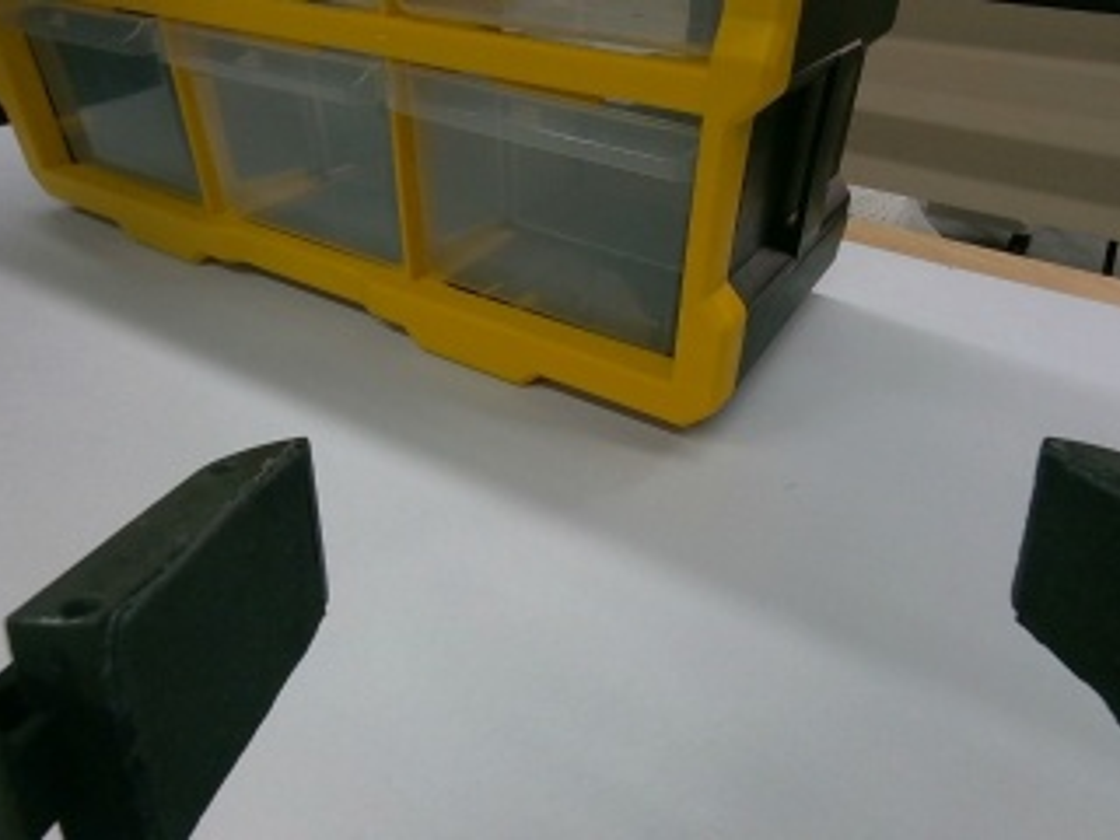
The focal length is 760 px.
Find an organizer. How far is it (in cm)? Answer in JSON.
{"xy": [533, 169], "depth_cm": 25.7}
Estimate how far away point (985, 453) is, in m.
0.270
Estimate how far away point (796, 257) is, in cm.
28.5
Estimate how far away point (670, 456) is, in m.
0.260
